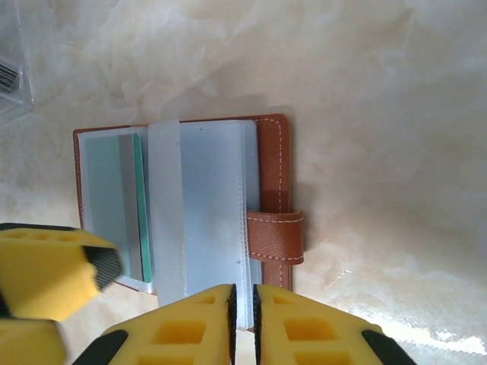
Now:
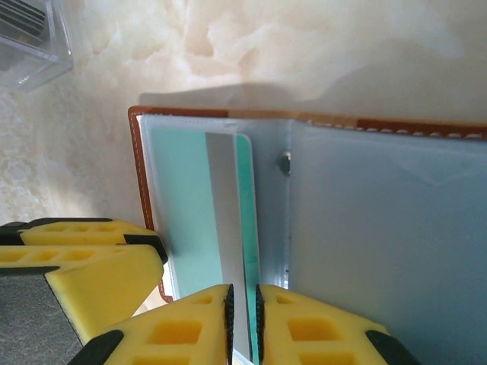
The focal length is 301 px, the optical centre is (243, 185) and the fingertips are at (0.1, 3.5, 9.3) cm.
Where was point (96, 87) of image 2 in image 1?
[50, 121]
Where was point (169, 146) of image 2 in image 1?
[97, 149]
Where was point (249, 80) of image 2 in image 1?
[141, 109]
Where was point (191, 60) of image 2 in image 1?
[112, 101]
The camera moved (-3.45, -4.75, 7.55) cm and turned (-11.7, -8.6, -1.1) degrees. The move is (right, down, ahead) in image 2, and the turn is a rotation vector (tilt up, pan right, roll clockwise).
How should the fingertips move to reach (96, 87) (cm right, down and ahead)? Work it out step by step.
Match in image 1: (50, 121)
Lens distortion: small
Without the rotation = (50, 121) rotated by (11.7, 8.6, 1.1) degrees = (100, 58)
Parallax in y = 58 - 87 = -29 px
Pixels from centre = 58 - 185 = -127 px
Depth = (focal length × move down - pixels from centre × move ahead) / parallax = (301 × (-4.75) - (-127) × 7.55) / (-29) = (-1429.75 - (-958.85)) / (-29) = -470.9 / (-29) = 16.2 cm
Right of the camera = (x - centre x) × depth / focal length = (96 - 243) × 16.2 / 301 = -7.9 cm
Down from the camera = (y - centre y) × depth / focal length = (87 - 185) × 16.2 / 301 = -5.3 cm
From the fingertips = (right, down, depth) - fingertips = (-7.9, -5.3, 16.2) - (0.1, 3.5, 9.3) = (-8.0, -8.8, 6.9) cm
Would the fingertips close on that exact spot? no
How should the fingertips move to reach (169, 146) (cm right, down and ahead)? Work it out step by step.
Match in image 1: (97, 149)
Lens distortion: small
Without the rotation = (97, 149) rotated by (11.7, 8.6, 1.1) degrees = (146, 86)
Parallax in y = 86 - 146 = -60 px
Pixels from centre = 86 - 185 = -99 px
Depth = (focal length × move down - pixels from centre × move ahead) / parallax = (301 × (-4.75) - (-99) × 7.55) / (-60) = (-1429.75 - (-747.45)) / (-60) = -682.3 / (-60) = 11.4 cm
Right of the camera = (x - centre x) × depth / focal length = (169 - 243) × 11.4 / 301 = -2.8 cm
Down from the camera = (y - centre y) × depth / focal length = (146 - 185) × 11.4 / 301 = -1.5 cm
From the fingertips = (right, down, depth) - fingertips = (-2.8, -1.5, 11.4) - (0.1, 3.5, 9.3) = (-2.9, -5.0, 2.1) cm
Would the fingertips close on that exact spot? no
